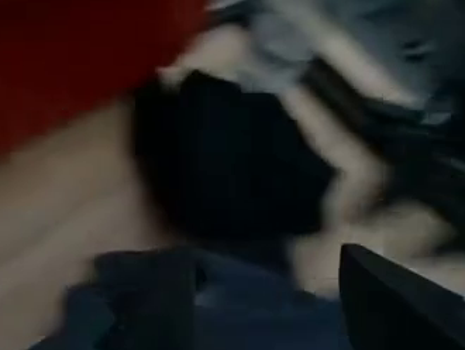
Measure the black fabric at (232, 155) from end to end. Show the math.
Real size ≈ 21.2 cm
Edge pixels: (134, 155), (317, 155)
Size in the image = 317 − 134 = 183 px
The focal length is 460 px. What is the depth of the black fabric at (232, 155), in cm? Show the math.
Depth = focal length × real size / size in the image = 460 × 21.2 / 183 = 53.3 cm
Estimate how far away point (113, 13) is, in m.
0.361
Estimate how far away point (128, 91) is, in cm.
51.8
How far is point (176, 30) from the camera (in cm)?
47.0
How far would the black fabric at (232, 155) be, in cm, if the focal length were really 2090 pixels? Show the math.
Depth = focal length × real size / size in the image = 2090 × 21.2 / 183 = 242.1 cm
